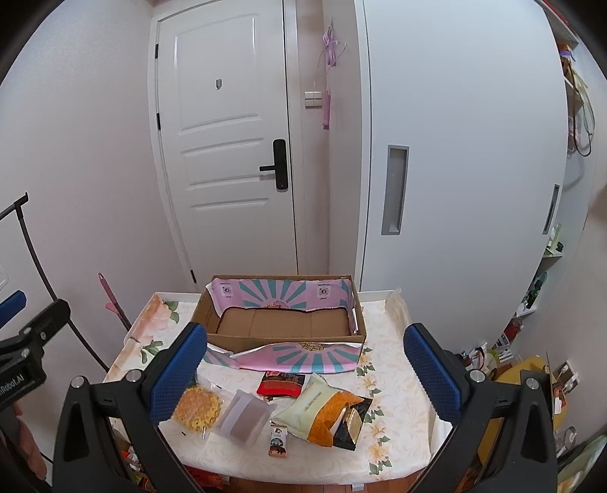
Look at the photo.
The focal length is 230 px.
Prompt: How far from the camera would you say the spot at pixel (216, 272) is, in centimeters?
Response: 150.6

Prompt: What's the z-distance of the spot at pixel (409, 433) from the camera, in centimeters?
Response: 25.8

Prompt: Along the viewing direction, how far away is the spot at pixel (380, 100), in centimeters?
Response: 36.3

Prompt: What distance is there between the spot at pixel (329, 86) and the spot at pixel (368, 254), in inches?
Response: 23.9

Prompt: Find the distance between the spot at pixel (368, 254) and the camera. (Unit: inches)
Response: 20.6

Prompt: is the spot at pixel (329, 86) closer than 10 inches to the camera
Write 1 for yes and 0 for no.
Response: 0

